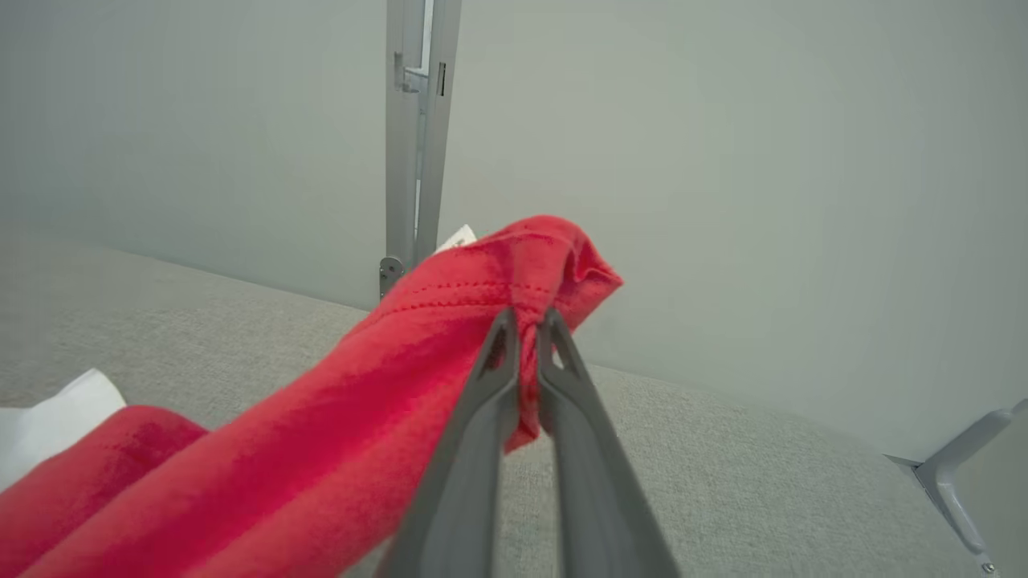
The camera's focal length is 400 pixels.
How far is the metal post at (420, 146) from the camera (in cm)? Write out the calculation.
True span ≈ 7.6 cm
Edges: (386, 145), (447, 147)
Span in pixels = √((447 − 386)² + (147 − 145)²) = 61 px
Depth = focal length × true span / span in pixels = 400 × 7.6 / 61 = 49.8 cm
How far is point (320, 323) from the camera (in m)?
0.29
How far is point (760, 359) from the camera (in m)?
0.60
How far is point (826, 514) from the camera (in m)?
0.24
